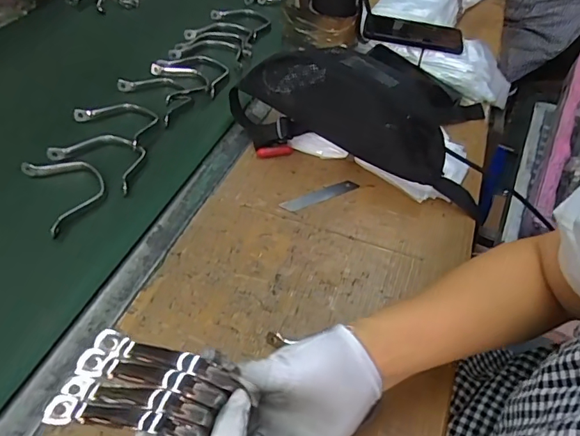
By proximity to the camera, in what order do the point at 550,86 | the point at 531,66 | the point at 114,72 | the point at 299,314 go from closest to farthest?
the point at 299,314 < the point at 114,72 < the point at 531,66 < the point at 550,86

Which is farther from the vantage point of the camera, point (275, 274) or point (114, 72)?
point (114, 72)

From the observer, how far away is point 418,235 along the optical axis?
0.541 meters

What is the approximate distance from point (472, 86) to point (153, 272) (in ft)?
1.808

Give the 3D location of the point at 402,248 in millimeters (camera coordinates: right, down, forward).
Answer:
(129, 34, 529)

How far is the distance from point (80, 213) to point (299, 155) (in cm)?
27.5

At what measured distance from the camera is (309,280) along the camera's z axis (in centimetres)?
50.0

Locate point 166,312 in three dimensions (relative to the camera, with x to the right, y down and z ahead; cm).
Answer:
(-12.0, 9.2, 47.4)

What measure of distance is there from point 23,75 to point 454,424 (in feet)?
2.574

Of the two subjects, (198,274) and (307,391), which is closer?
(307,391)

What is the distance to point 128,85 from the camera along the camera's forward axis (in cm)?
71.6

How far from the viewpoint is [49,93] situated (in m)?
0.734

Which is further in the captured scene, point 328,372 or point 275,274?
point 275,274

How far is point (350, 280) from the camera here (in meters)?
0.501

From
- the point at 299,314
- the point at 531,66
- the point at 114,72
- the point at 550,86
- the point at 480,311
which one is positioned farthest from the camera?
the point at 550,86

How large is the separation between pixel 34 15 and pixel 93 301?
0.672 m

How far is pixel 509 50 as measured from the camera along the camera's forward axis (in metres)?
1.062

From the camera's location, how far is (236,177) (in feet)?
1.959

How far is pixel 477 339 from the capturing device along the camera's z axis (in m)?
0.386

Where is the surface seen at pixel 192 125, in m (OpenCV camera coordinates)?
(-0.141, -0.135, 0.687)

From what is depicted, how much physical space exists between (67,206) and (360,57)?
0.409 m

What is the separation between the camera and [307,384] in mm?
340

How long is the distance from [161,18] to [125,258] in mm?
639
